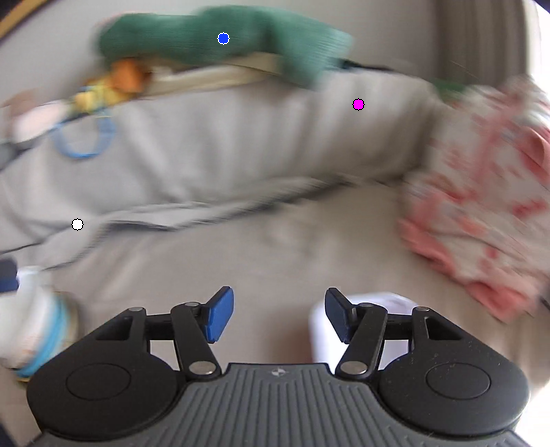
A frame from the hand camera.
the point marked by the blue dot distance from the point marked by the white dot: 0.535 m
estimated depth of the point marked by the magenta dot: 0.519 m
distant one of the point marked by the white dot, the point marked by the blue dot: The point marked by the white dot
